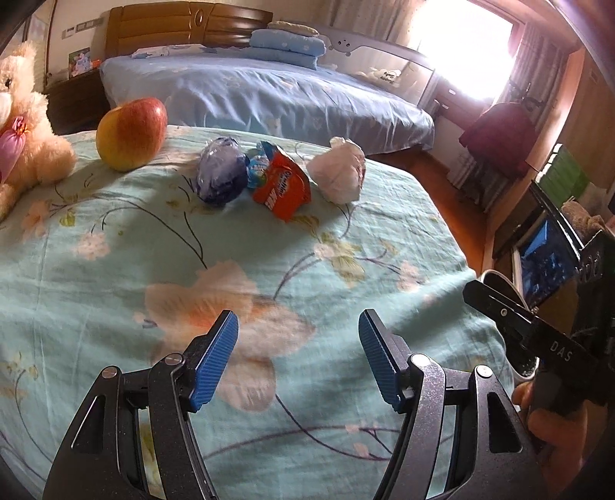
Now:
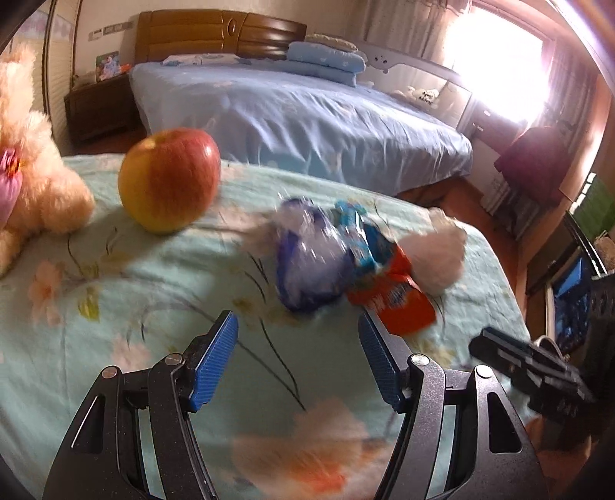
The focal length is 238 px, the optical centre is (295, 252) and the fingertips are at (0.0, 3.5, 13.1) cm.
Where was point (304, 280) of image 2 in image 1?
[212, 178]
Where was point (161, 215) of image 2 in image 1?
[123, 151]
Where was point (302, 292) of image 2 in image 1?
[211, 187]
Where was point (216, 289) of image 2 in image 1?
[157, 196]
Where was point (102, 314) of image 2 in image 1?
[77, 220]
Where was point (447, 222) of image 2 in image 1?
[341, 143]
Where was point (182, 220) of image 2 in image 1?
[139, 159]
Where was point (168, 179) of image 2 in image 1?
[130, 126]
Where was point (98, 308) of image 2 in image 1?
[74, 218]
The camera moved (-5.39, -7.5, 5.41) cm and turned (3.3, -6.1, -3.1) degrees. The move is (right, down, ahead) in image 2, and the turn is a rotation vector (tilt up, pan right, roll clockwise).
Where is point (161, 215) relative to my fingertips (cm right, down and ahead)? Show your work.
Match in image 1: (123, 151)
Lens distortion: too large to triangulate
Depth by eye ≈ 15.3 cm
Right of the camera ≈ -9.8 cm
Down from the camera ≈ -2.8 cm
From the fingertips = (right, down, depth) - fingertips = (-9.8, -2.8, 15.3) - (0.0, 3.5, 13.1) = (-9.8, -6.3, 2.2) cm
Between the fingers? no
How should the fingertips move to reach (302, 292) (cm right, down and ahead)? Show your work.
Match in image 1: (211, 187)
Lens distortion: too large to triangulate
Depth by eye ≈ 14.6 cm
Right of the camera = (x - centre x) * depth / focal length = (302 - 295) * 14.6 / 238 = 0.4 cm
Down from the camera = (y - centre y) * depth / focal length = (292 - 252) * 14.6 / 238 = 2.5 cm
From the fingertips = (right, down, depth) - fingertips = (0.4, 2.5, 14.6) - (0.0, 3.5, 13.1) = (0.4, -1.0, 1.5) cm
Between the fingers? no
